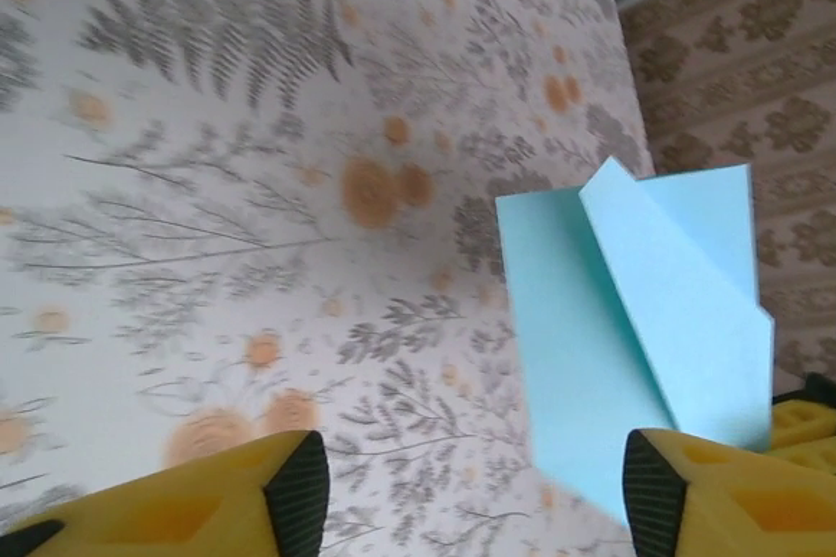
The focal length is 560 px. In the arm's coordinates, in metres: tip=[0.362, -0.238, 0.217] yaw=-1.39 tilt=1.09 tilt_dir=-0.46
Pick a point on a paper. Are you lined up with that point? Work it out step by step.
Paper: pixel (633, 321)
Spot straight below the gripper: (95, 452)
Offset right in the image ≈ 0.106 m
Offset up in the image ≈ 0.042 m
Image right, in the arm's axes = (cos(yaw), sin(yaw)) = (cos(-1.39), sin(-1.39)) = (0.180, -0.984)
Image up, in the arm's axes = (-sin(yaw), cos(yaw)) = (0.984, 0.180)
Move = offset right × image right + offset up × image up = 0.106 × (0.180, -0.984) + 0.042 × (0.984, 0.180) = (0.060, -0.097) m
New position = tip + move = (0.362, -0.238) + (0.060, -0.097) = (0.422, -0.335) m
Length of the move = √(0.060² + (-0.097)²) = 0.114 m
Lined up (within 0.02 m)? 0.114 ≥ 0.02, so no
